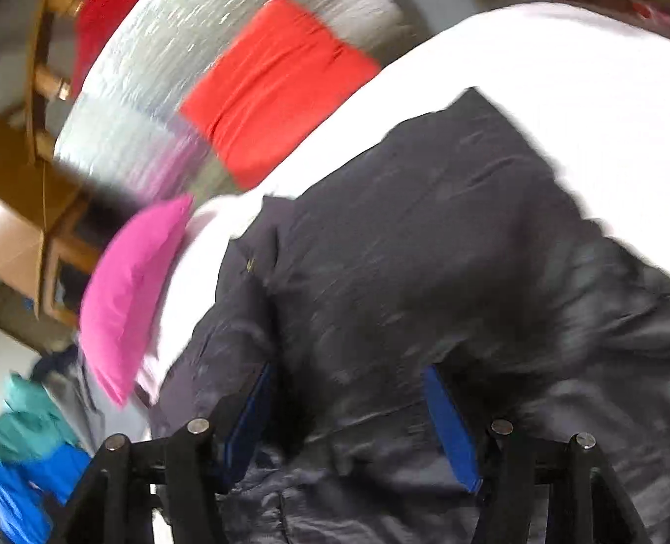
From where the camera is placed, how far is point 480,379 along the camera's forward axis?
113mm

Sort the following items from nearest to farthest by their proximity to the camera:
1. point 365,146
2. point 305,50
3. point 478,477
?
point 478,477 < point 365,146 < point 305,50

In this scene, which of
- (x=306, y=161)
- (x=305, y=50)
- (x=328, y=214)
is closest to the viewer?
(x=328, y=214)

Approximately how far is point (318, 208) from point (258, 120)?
41.4cm

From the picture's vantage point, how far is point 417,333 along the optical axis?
0.481 ft

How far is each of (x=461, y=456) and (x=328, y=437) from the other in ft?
0.32

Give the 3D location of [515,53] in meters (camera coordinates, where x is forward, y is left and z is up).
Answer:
(0.213, -0.185, 0.234)

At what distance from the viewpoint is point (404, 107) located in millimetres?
311

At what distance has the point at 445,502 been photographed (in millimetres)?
94

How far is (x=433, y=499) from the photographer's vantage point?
0.10 metres

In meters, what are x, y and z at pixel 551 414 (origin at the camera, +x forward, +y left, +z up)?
(0.084, -0.083, -0.054)

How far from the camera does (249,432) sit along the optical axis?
0.275 feet

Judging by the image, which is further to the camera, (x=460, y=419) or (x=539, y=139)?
(x=539, y=139)

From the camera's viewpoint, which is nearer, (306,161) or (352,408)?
(352,408)

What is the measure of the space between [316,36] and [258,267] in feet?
1.75

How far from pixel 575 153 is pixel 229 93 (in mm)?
689

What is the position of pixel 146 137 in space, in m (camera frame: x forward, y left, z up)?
(0.686, 0.548, 0.394)

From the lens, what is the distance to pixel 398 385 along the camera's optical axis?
0.458ft

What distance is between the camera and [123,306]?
0.41 m

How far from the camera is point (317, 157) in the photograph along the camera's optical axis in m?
0.40

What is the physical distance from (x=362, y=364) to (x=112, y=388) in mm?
518

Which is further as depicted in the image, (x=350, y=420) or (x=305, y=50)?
(x=305, y=50)

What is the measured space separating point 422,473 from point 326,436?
6.1 cm
